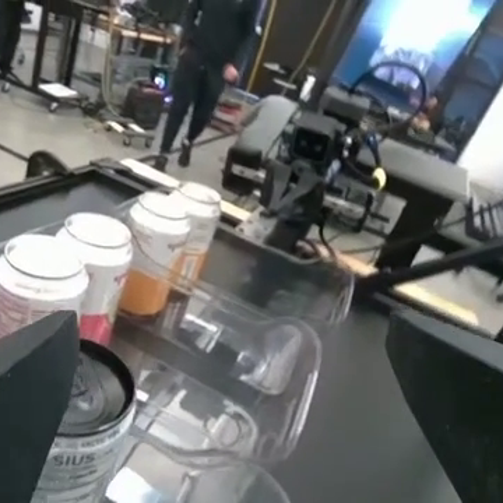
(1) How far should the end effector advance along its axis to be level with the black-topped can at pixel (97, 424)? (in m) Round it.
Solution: Something like 0.04 m.
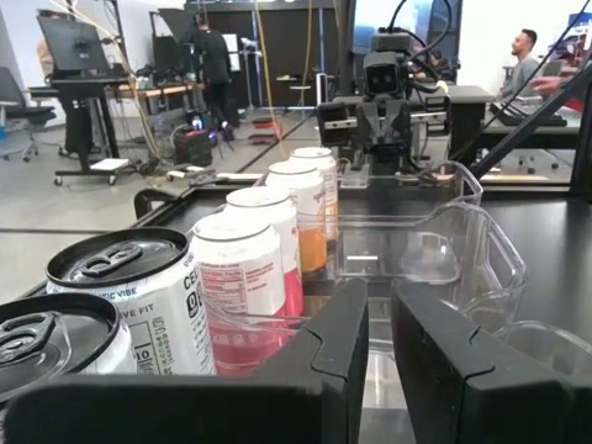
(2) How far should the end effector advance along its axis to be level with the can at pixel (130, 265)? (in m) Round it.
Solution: Something like 0.05 m.
